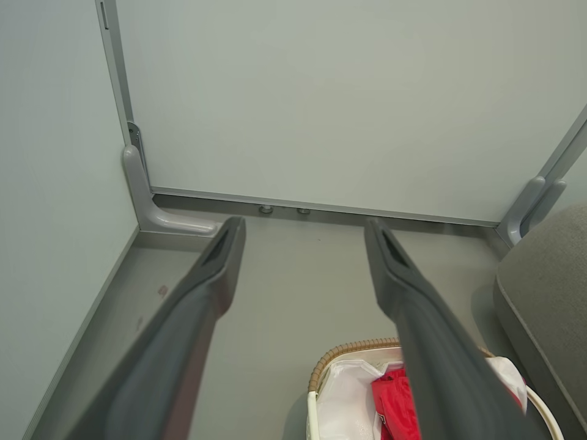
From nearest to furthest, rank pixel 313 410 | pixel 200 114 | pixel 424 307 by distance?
1. pixel 424 307
2. pixel 313 410
3. pixel 200 114

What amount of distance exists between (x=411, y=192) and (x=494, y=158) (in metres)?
0.204

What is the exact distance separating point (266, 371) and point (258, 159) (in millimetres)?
428

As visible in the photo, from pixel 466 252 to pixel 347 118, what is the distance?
1.705ft

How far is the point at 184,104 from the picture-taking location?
1.910 ft

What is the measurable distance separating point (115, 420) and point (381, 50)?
0.622m

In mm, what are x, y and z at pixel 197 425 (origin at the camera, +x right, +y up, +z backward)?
(-142, -305, -443)

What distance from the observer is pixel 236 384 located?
0.493 metres

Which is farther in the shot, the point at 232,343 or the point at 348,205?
the point at 348,205

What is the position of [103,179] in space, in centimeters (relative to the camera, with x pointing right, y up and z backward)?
(-29.3, 6.3, -45.3)

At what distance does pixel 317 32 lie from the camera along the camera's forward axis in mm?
507

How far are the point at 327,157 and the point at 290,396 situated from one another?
0.477 meters

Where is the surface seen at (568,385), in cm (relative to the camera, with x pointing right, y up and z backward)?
(41.4, -25.1, -42.8)

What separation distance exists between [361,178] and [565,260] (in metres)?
0.408

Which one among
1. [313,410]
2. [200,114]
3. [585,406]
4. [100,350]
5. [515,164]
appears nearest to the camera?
[313,410]

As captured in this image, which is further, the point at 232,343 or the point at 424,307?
the point at 232,343

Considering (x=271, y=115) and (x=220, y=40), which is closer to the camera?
(x=220, y=40)

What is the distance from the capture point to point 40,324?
13.72 inches

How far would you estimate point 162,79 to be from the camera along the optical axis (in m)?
0.549

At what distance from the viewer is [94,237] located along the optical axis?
45.0 cm

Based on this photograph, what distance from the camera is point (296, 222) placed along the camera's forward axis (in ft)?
2.692

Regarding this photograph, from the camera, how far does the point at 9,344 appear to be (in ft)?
0.990

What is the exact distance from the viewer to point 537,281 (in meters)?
0.500
